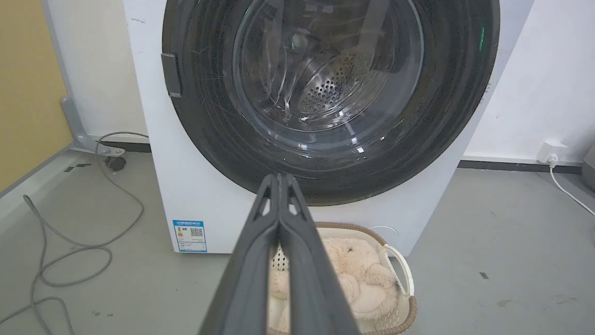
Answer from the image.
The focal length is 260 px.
Q: In this picture, how far from the camera is the surface at x=545, y=281? (in cm)
A: Around 70.5 cm.
Q: From where this photo was taken, how far away is the surface at x=40, y=243? (in cm)
A: Around 63.3 cm.
Q: Taking depth into account, what's the distance between the surface at x=359, y=209 and the surface at x=545, y=281? (in cm)
A: Around 60.8 cm.
Q: Where along the depth axis is the surface at x=432, y=115, counting from the camera? (in cm)
A: Around 44.8 cm.
Q: I'd like the distance from the camera to the surface at x=533, y=314. (in cm)
A: Around 61.8 cm.
Q: What's farther from the viewpoint: the surface at x=177, y=123 or the surface at x=104, y=172?
A: The surface at x=104, y=172.
Q: How far is it from the surface at x=432, y=115 over to the surface at x=533, y=314? (in cm)
A: Around 59.5 cm.
Q: Checking: how far is the surface at x=359, y=209 from my camera right now? (in cm)
A: Around 58.5 cm.
